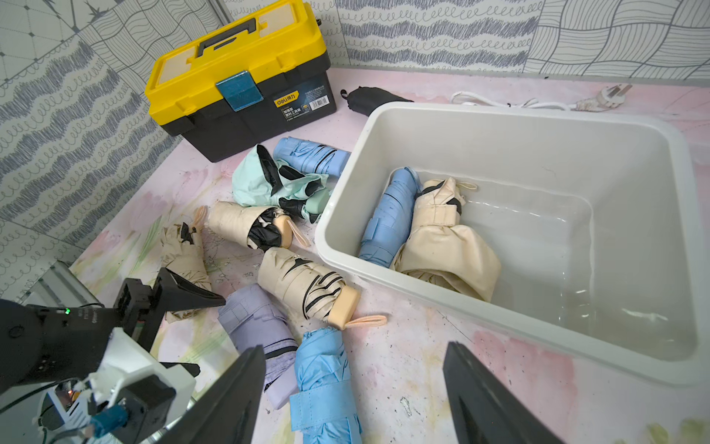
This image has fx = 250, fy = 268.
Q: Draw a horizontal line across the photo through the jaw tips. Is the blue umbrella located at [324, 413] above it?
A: No.
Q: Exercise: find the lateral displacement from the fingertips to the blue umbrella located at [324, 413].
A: The TCP must translate sideways to align with the blue umbrella located at [324, 413], by 0.030 meters to the left.
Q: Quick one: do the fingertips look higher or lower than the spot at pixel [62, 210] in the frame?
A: The fingertips are lower in the frame.
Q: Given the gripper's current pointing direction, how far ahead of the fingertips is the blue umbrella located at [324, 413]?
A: Along the tool axis, the blue umbrella located at [324, 413] sits beyond the tool tip by 0.084 meters.
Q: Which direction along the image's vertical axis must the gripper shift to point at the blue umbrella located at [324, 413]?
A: In the gripper's camera frame, the direction toward the blue umbrella located at [324, 413] is down.
